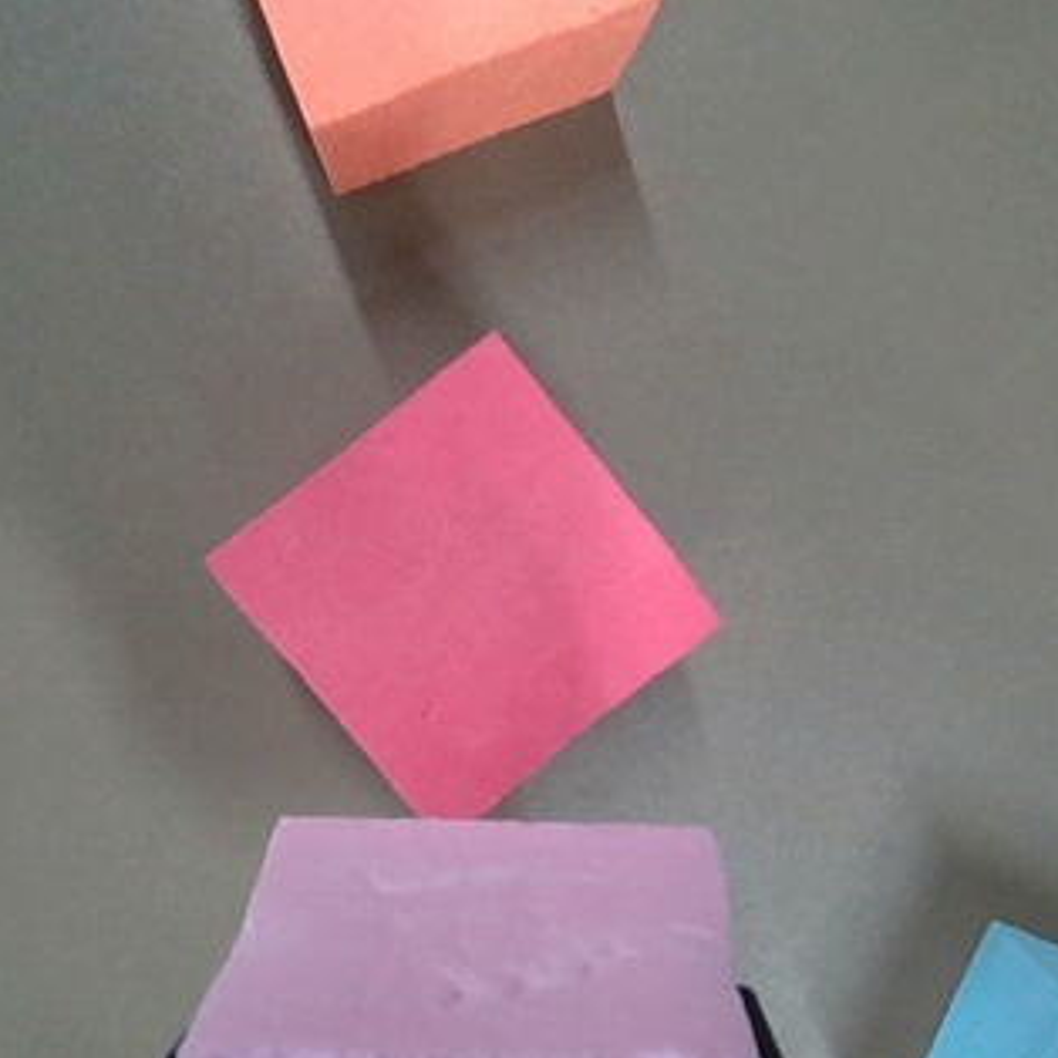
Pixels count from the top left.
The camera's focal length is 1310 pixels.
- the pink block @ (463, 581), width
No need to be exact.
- Approximately 6 cm.
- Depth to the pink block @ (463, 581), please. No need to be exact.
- 21 cm from the camera.
